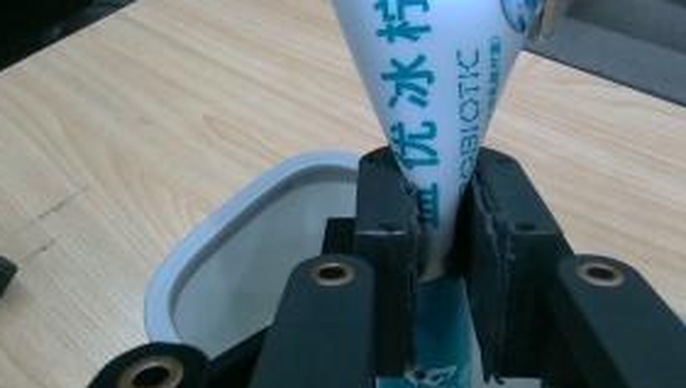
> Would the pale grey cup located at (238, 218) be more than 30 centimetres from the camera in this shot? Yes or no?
No
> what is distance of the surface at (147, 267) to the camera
27.7 centimetres
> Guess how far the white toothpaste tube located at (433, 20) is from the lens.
7.2 centimetres
